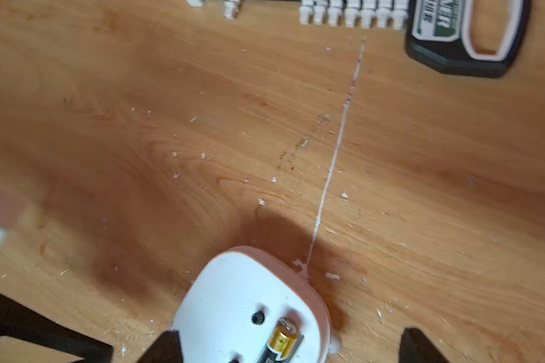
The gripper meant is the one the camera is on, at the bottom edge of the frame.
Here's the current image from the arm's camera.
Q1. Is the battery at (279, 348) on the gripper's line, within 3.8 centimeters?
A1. nope

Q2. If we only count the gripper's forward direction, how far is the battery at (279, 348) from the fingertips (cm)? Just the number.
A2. 6.3

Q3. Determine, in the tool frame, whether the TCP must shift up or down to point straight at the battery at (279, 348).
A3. down

